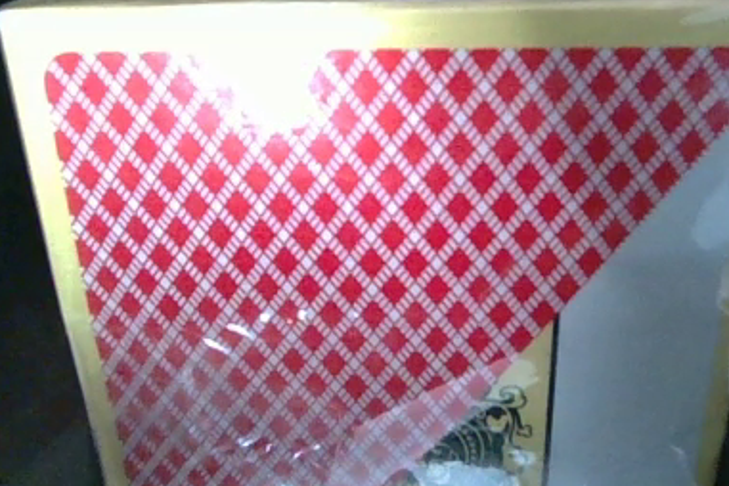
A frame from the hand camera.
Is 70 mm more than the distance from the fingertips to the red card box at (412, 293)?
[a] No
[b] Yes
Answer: b
